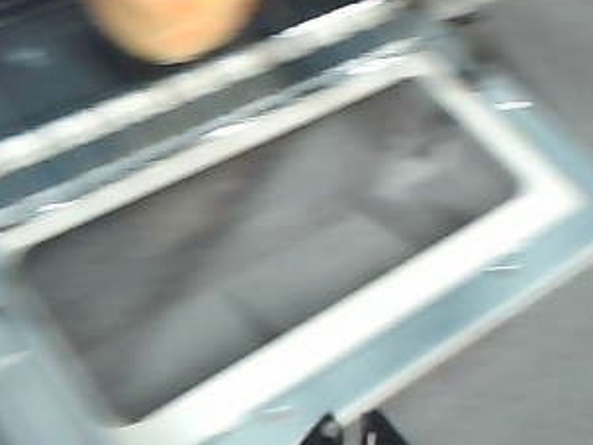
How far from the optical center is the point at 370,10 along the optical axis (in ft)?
1.472

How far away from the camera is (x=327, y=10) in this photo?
43.4 centimetres

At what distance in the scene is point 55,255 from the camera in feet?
1.308

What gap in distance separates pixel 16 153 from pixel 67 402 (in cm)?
10.3

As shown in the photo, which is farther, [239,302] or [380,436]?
[239,302]

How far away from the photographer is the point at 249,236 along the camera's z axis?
418mm

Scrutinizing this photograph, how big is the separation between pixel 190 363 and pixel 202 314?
0.024 metres

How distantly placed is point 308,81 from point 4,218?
162 millimetres

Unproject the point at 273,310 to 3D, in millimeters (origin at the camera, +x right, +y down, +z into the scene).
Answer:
(-10, 39, 396)

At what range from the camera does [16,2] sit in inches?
15.70

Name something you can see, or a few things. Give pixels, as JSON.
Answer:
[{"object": "open door", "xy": [302, 326]}]

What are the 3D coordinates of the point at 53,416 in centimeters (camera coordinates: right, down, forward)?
(-8.4, 6.8, 31.7)

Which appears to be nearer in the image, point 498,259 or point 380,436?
point 380,436

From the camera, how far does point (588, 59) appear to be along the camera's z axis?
52.5cm

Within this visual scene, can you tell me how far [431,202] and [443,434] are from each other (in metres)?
0.123

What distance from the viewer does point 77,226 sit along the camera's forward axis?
40.8 cm

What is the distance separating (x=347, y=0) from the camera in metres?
0.440

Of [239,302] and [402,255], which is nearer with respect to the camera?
[239,302]
